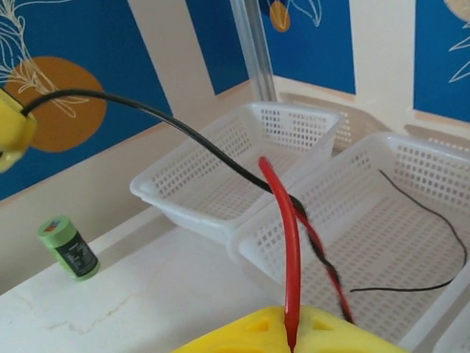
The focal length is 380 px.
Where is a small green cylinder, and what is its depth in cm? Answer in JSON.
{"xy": [67, 248], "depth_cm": 58.6}
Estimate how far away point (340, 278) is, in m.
0.53
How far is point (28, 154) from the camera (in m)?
0.64
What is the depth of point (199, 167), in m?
0.75
